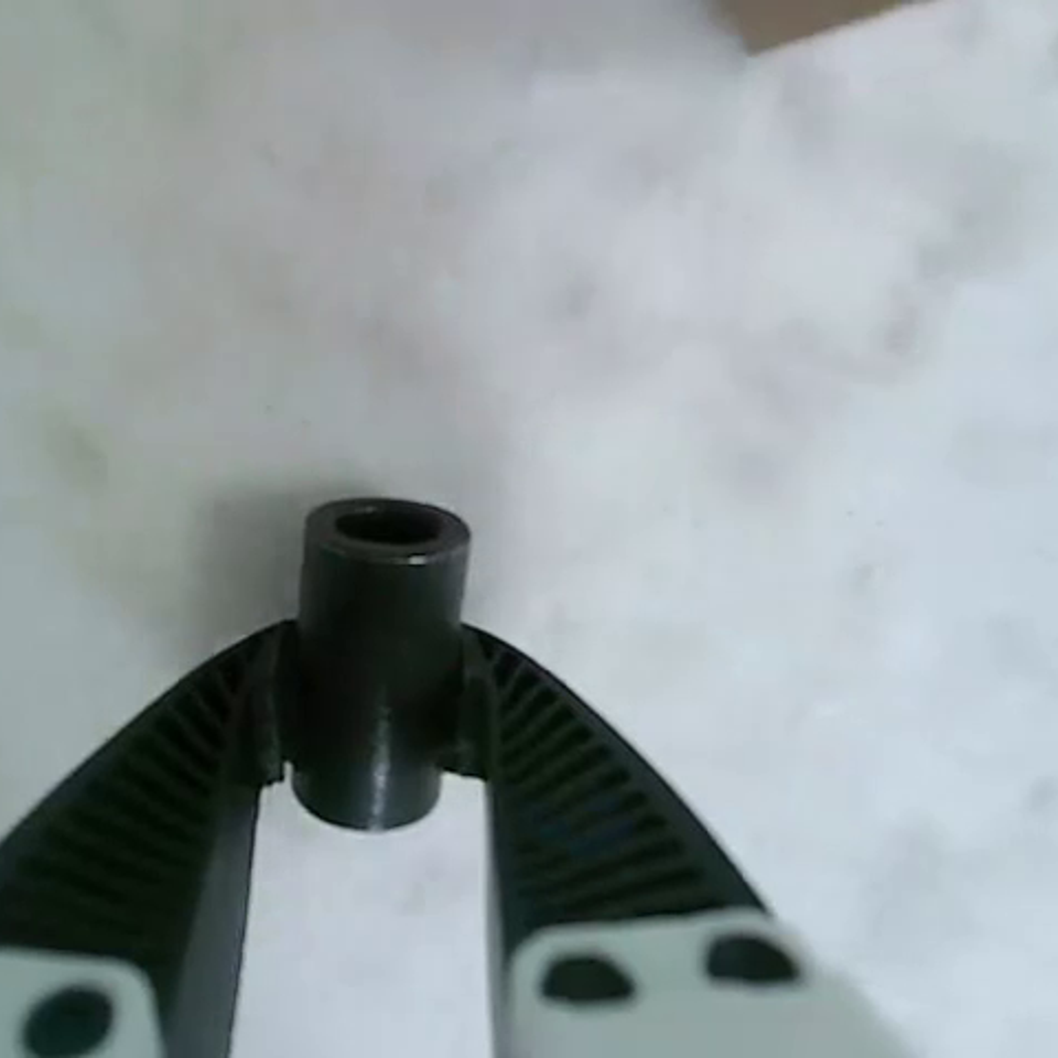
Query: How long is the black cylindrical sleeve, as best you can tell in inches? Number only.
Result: 1.5
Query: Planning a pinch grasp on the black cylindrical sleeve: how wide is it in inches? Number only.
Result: 0.8
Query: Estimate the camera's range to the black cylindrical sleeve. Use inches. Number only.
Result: 4.3
